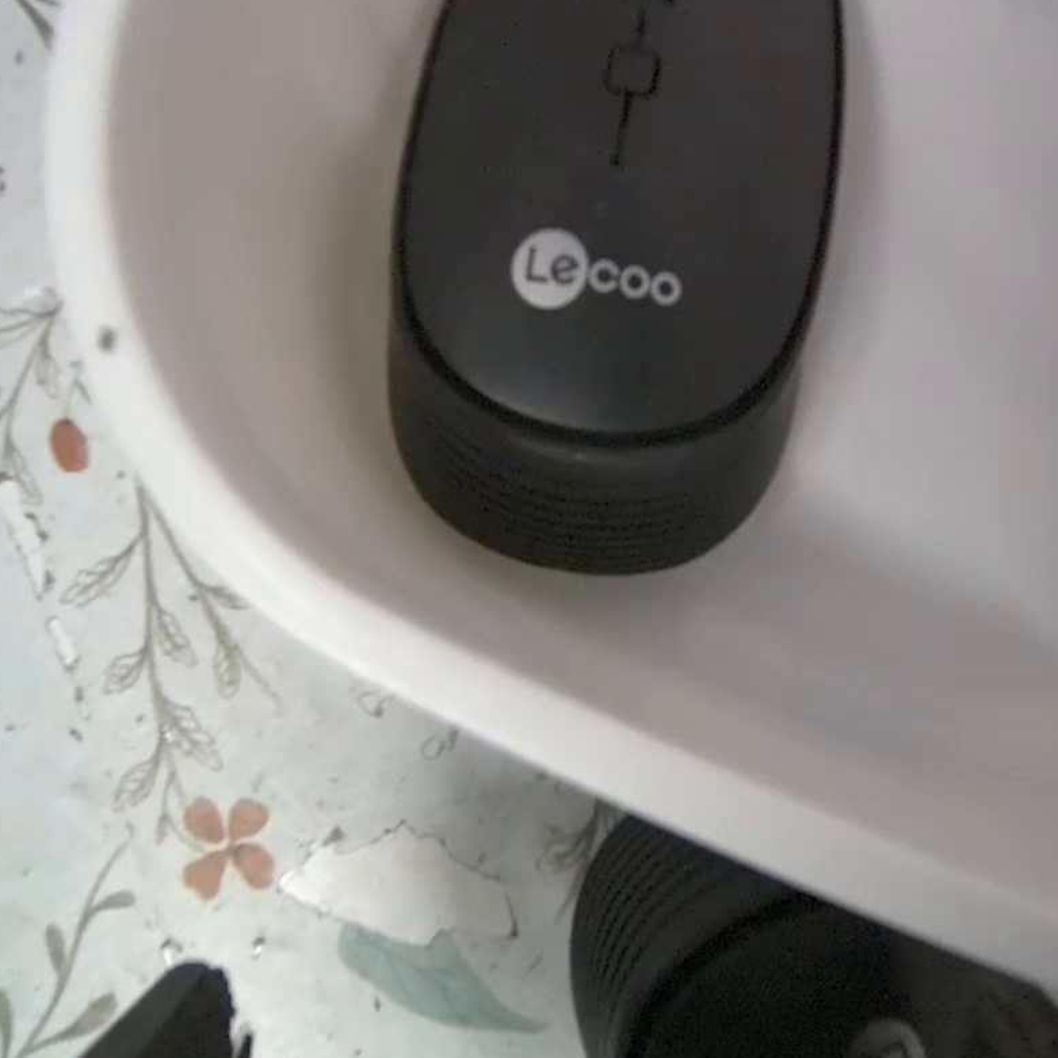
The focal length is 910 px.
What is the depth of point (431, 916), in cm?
13.6
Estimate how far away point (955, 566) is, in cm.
14.3
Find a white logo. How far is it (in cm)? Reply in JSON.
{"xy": [549, 267], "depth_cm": 11.2}
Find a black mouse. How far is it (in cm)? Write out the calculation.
Position in the image: (612, 216)
Opposite edges: (403, 175), (824, 248)
Size in pixels = √((824 − 403)² + (248 − 175)²) = 427 px
True size ≈ 5.5 cm
Distance from the camera = focal length × true size / size in pixels = 910 × 5.5 / 427 = 11.7 cm
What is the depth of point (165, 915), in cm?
13.5
